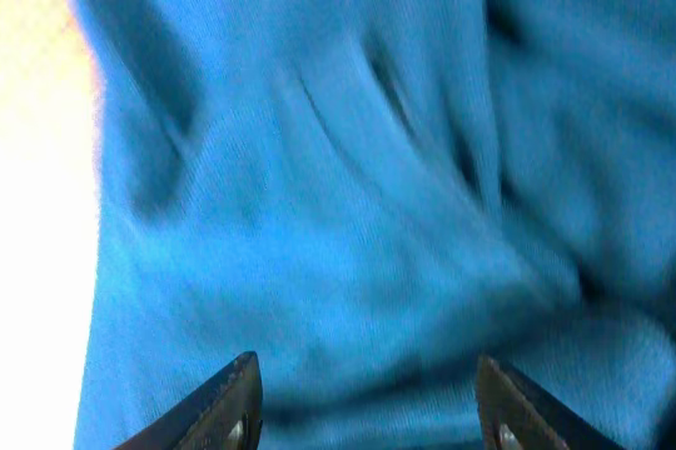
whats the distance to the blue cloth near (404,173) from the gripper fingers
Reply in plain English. The gap from the gripper tips to the blue cloth is around 6.9 cm.
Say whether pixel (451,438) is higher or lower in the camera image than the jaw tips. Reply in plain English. In the camera image, pixel (451,438) appears lower than the jaw tips.
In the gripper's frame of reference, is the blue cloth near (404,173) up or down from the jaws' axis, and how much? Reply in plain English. The gripper's vertical error to the blue cloth near (404,173), expressed in its own frame, is 2.9 cm up.
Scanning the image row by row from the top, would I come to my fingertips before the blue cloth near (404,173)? No.
